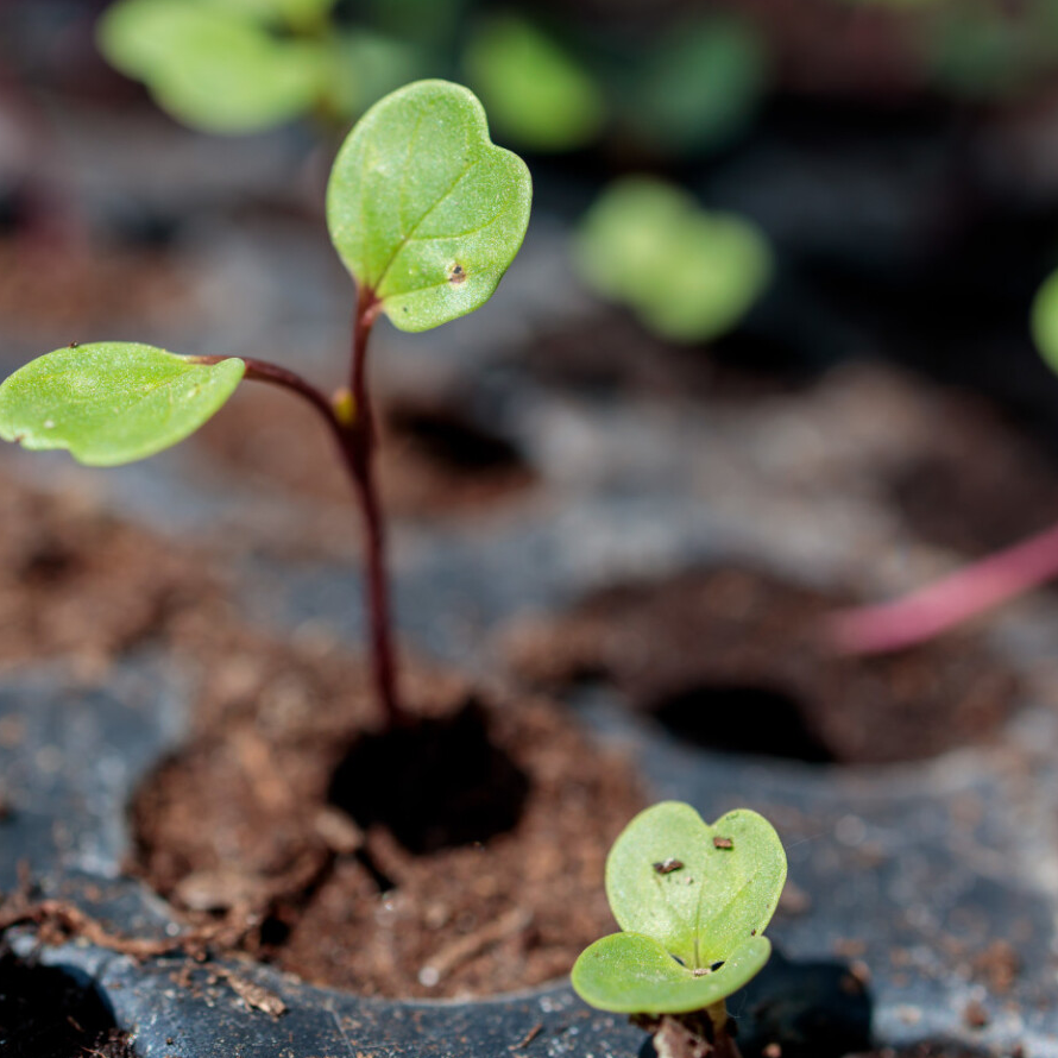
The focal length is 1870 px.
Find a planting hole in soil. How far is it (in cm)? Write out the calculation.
Location: (769, 672)
Opposite edges: (523, 625), (1007, 712)
Span in pixels = √((1007 − 523)² + (712 − 625)²) = 492 px
Actual span ≈ 4.5 cm
Distance from the camera = focal length × actual span / span in pixels = 1870 × 4.5 / 492 = 17.1 cm
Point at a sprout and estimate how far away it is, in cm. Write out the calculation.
Location: (400, 272)
Opposite edges: (89, 464), (518, 158)
Span in pixels = √((518 − 89)² + (464 − 158)²) = 527 px
Actual span ≈ 3.2 cm
Distance from the camera = focal length × actual span / span in pixels = 1870 × 3.2 / 527 = 11.4 cm
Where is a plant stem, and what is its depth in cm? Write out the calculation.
Location: (365, 486)
Opposite edges: (360, 290), (397, 724)
Span in pixels = √((397 − 360)² + (724 − 290)²) = 436 px
Actual span ≈ 2.9 cm
Distance from the camera = focal length × actual span / span in pixels = 1870 × 2.9 / 436 = 12.4 cm
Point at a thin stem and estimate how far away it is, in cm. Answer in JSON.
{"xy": [983, 580], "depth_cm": 17.5}
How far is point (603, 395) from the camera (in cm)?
21.7
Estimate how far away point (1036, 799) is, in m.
0.158
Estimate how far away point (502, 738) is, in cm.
15.3
